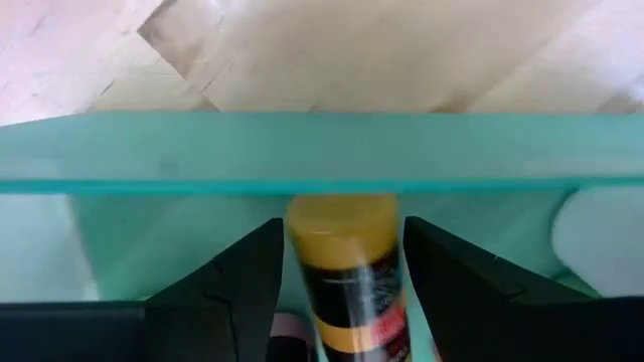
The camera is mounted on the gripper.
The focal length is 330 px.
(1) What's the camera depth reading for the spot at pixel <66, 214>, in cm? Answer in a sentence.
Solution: The estimated depth of the spot at pixel <66, 214> from the camera is 11.4cm.
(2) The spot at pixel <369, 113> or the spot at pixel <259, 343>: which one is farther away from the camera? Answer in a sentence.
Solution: Of the two, the spot at pixel <369, 113> and the spot at pixel <259, 343>, the farther is the spot at pixel <369, 113>.
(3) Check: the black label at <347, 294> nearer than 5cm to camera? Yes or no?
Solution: no
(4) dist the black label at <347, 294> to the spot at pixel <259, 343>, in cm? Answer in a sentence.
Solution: From the black label at <347, 294> to the spot at pixel <259, 343> it is 2.5cm.
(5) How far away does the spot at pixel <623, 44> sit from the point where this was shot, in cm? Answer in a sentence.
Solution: The distance between the lens and the spot at pixel <623, 44> is 11.1cm.
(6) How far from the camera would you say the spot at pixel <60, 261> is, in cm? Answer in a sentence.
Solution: From the viewpoint of this photo, the spot at pixel <60, 261> is 12.1cm away.
